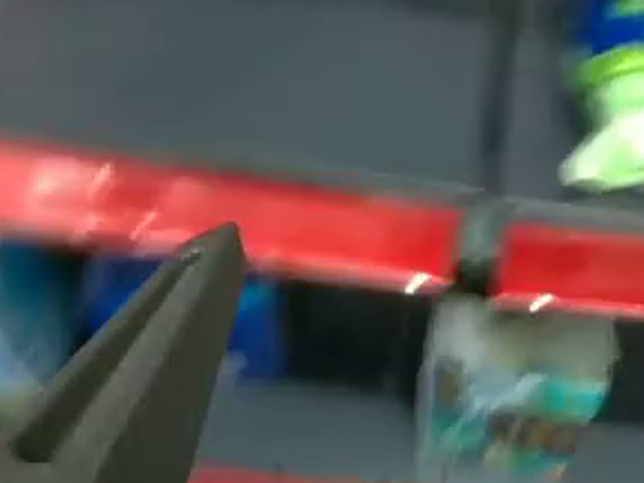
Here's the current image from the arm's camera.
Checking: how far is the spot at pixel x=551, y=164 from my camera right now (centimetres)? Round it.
Depth: 34 centimetres.
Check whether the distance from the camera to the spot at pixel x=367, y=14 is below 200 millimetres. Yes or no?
no
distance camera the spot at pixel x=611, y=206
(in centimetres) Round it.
I'd estimate 32 centimetres.
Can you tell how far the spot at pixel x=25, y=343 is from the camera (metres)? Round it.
Somewhere near 0.71 metres.
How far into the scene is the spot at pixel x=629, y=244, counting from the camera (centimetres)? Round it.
The depth is 31 centimetres.
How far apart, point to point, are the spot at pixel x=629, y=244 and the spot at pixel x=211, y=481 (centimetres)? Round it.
About 51 centimetres, straight-line.
